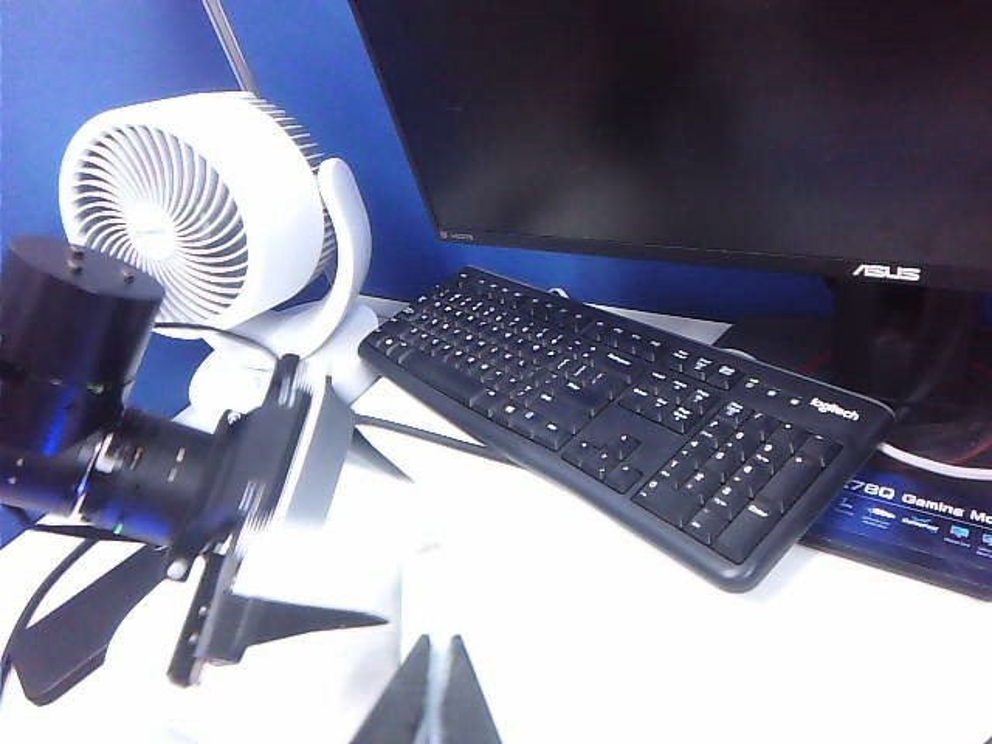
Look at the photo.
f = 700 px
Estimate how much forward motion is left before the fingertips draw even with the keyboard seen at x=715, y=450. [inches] Around 11.3 inches forward.
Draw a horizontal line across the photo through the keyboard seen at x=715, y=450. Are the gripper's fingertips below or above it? The gripper's fingertips appear below the keyboard seen at x=715, y=450 in the photo.
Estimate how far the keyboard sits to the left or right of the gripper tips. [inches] 5.2 inches right.
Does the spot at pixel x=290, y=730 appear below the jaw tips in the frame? Yes.
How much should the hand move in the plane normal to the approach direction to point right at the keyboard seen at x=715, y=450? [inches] It's 5.2 inches right and 7.4 inches down in the gripper's frame.
